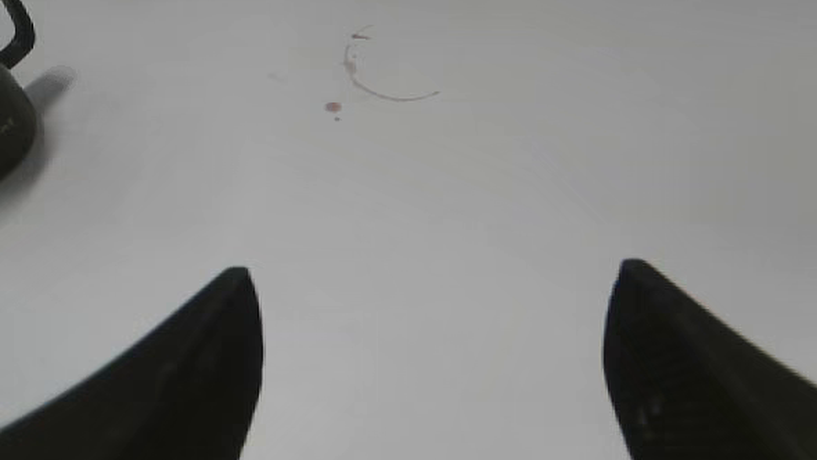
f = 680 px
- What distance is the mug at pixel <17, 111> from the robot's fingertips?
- Roughly 35.4cm.
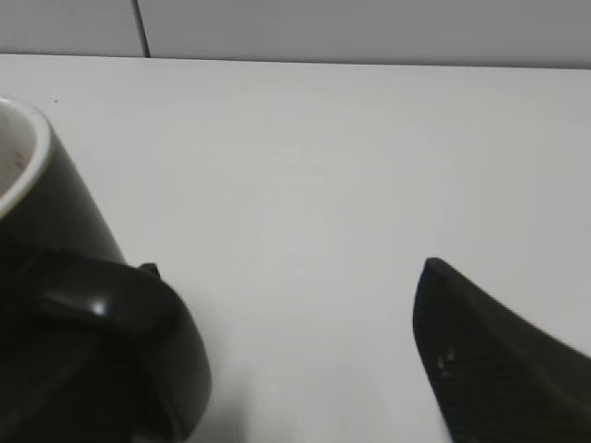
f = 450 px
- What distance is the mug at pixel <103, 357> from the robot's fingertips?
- Roughly 5.1cm.
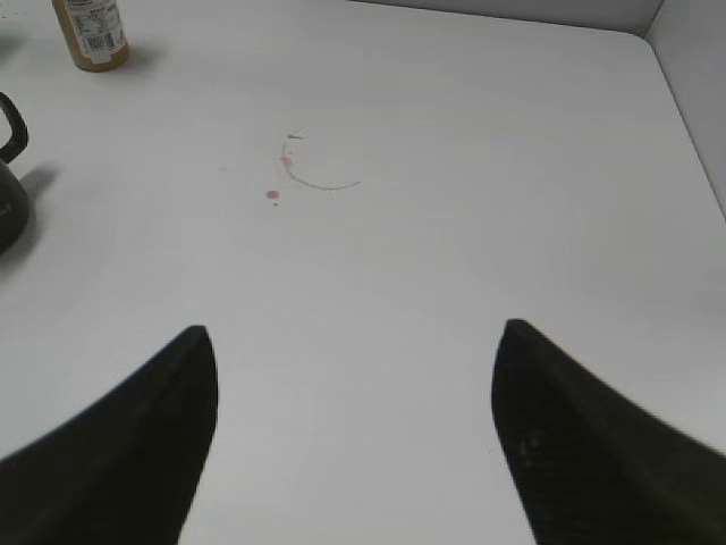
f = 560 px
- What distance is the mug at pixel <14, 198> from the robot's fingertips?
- Roughly 35.5cm.
